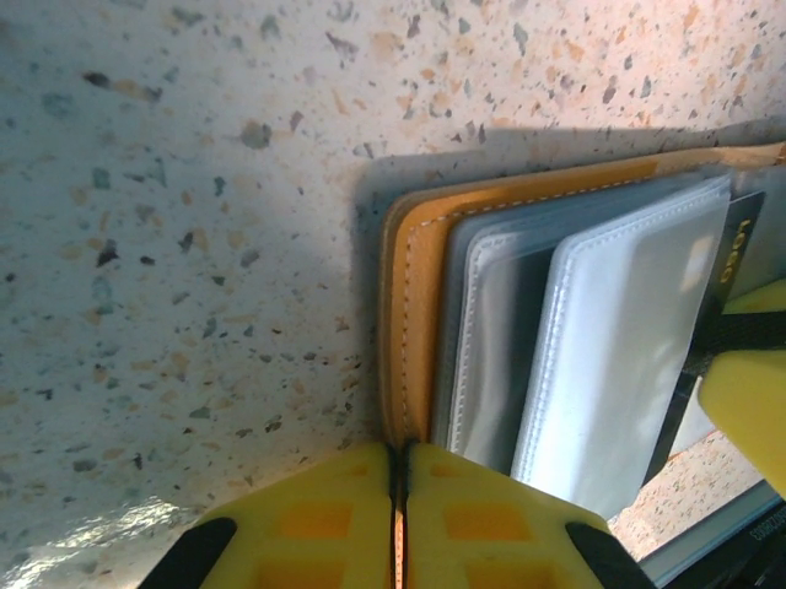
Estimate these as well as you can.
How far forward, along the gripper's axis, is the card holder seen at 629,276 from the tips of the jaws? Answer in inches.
0.2 in
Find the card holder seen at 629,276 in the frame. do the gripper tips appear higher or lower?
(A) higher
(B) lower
B
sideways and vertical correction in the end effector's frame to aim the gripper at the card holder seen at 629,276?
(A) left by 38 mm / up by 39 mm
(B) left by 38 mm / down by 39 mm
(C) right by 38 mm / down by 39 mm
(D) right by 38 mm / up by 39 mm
D
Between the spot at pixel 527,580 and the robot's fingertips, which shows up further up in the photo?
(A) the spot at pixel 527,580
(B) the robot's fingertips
B
